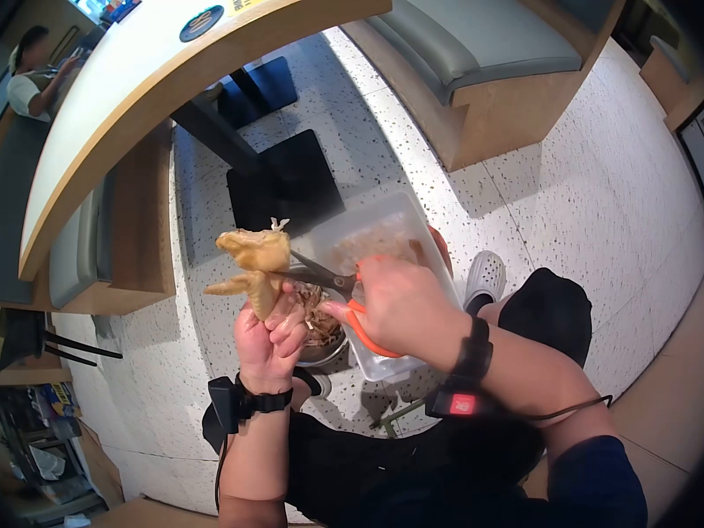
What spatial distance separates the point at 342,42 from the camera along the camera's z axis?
0.955 meters

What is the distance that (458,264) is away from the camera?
0.780 metres

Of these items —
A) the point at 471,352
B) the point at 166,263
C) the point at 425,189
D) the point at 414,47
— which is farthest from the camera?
the point at 166,263

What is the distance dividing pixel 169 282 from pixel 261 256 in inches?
36.19

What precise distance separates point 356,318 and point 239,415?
7.15 inches

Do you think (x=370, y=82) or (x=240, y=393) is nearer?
(x=240, y=393)

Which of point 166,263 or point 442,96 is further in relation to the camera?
point 166,263

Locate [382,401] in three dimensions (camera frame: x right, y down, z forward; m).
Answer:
(0.098, 0.424, 0.755)

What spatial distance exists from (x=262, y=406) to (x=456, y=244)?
2.290 feet

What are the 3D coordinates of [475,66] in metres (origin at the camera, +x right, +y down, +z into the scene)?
(0.240, -0.370, 0.371)

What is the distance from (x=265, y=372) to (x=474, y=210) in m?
0.757

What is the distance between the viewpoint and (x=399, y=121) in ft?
2.819

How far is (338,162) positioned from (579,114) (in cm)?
107.1

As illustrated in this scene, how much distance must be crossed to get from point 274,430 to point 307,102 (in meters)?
1.088

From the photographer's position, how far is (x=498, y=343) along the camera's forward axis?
242 millimetres

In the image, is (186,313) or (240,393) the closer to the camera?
(240,393)

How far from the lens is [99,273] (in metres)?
0.521

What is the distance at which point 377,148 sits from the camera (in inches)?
34.02

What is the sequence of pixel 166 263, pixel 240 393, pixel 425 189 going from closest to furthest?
pixel 240 393
pixel 425 189
pixel 166 263

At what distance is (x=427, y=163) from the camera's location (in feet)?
2.734

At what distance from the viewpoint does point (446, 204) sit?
0.805 meters

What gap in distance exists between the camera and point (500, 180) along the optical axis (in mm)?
774

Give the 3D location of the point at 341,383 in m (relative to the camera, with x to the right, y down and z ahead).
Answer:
(-0.030, 0.372, 0.789)
